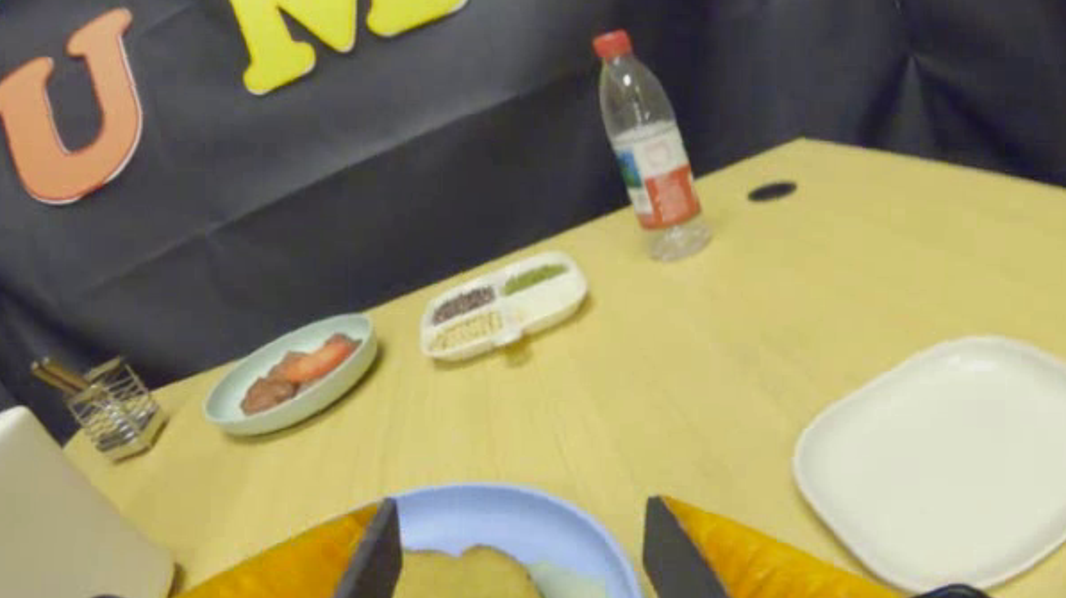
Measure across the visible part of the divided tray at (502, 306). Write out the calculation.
Physical size ~ 16.5 cm
Edge pixels: (421, 341), (582, 274)
Apparent size = sqrt((582 - 421)**2 + (341 - 274)**2) = 174 px
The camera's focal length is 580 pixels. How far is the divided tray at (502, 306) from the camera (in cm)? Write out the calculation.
Distance = focal length * physical size / apparent size = 580 * 16.5 / 174 = 55.0 cm
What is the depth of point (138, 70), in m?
0.690
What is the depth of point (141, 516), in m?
0.362
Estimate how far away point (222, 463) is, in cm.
42.6
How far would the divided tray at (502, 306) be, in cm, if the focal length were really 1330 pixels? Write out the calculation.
Distance = focal length * physical size / apparent size = 1330 * 16.5 / 174 = 126.1 cm
